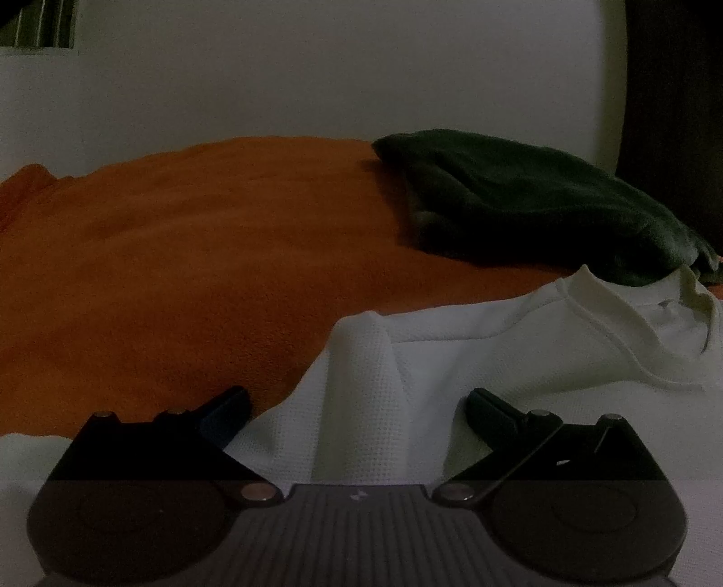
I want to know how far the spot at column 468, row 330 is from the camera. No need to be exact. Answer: 17 cm
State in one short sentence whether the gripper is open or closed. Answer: The gripper is open.
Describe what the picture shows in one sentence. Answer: A black two-fingered gripper is in front of a white garment lying on an orange cloth-covered surface, with a dark green piece of fabric behind it and a pale wall in the background.
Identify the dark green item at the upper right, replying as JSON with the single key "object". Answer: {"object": "folded or bunched-up fabric"}
